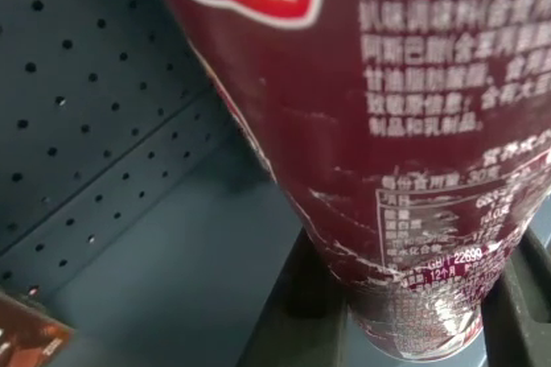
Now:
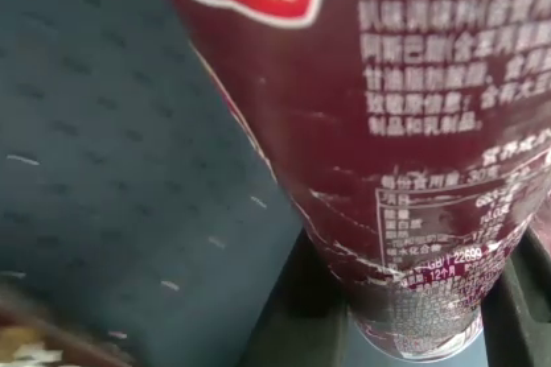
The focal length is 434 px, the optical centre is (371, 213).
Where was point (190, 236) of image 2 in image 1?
[110, 189]
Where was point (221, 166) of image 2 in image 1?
[139, 117]
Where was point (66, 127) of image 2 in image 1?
out of view
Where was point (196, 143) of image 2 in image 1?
[108, 89]
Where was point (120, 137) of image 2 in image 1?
[18, 75]
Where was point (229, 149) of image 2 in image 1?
[147, 100]
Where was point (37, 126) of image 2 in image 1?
out of view
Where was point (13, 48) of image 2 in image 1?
out of view
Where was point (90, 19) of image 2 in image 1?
out of view
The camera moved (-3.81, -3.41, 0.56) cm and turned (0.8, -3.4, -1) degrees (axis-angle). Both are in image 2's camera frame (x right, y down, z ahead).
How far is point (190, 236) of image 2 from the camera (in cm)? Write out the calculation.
Same point in image 1: (110, 189)
Lens distortion: small
Without the rotation = (110, 189) rotated by (-0.8, 3.4, 1) degrees = (144, 192)
Parallax in x = 144 - 190 = -46 px
Pixels from centre = 144 - 371 = -227 px
Depth = (focal length * move right - pixels from centre * move ahead) / parallax = (434 * (-3.81) - (-227) * 0.56) / (-46) = (-1653.54 - (-127.12)) / (-46) = -1526.42 / (-46) = 33.2 cm
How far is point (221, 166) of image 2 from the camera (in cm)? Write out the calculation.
Same point in image 1: (139, 117)
Lens distortion: small
Without the rotation = (139, 117) rotated by (-0.8, 3.4, 1) degrees = (173, 122)
Parallax in x = 173 - 221 = -48 px
Pixels from centre = 173 - 371 = -198 px
Depth = (focal length * move right - pixels from centre * move ahead) / parallax = (434 * (-3.81) - (-198) * 0.56) / (-48) = (-1653.54 - (-110.88)) / (-48) = -1542.66 / (-48) = 32.1 cm
